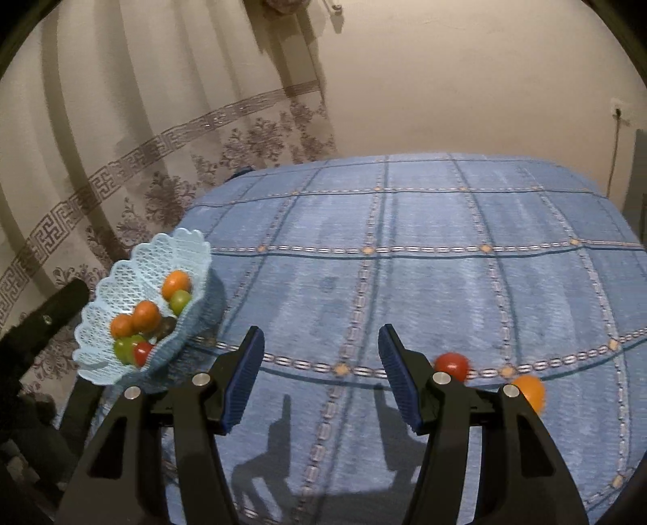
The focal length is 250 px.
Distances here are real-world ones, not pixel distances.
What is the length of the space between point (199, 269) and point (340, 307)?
0.549ft

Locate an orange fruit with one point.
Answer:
(530, 391)

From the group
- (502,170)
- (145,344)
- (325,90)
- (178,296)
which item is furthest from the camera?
(325,90)

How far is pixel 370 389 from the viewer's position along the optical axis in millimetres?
157

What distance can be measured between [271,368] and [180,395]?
0.420 ft

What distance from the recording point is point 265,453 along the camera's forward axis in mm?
135

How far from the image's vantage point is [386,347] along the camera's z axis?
0.105 meters

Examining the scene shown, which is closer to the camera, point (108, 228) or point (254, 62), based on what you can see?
point (108, 228)

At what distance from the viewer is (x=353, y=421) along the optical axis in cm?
14.2

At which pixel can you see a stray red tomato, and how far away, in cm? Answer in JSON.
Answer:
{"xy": [452, 364], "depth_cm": 13.3}

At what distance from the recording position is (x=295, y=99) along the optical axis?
2.867 ft

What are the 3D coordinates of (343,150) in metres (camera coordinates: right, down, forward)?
(0.104, -0.535, 1.056)

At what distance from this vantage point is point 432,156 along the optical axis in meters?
0.403

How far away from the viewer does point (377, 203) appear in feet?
1.028

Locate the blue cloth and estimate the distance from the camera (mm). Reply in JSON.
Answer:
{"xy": [404, 210], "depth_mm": 290}

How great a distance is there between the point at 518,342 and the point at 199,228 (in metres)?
0.448

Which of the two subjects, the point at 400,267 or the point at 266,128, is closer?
the point at 400,267

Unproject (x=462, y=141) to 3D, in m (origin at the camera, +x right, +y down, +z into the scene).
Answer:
(0.593, -0.525, 0.824)

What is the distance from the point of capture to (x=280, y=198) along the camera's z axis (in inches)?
14.79

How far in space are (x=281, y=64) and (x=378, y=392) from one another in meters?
1.108
